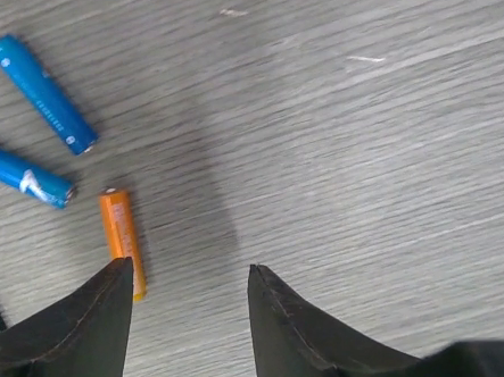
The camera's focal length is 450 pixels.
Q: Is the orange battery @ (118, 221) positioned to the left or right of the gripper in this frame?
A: Left, I think.
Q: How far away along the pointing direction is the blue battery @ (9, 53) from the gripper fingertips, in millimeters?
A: Close to 47 millimeters.
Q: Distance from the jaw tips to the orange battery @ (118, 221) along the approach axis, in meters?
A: Roughly 0.017 meters.
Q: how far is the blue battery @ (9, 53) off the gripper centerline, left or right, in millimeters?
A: It's 57 millimeters left.
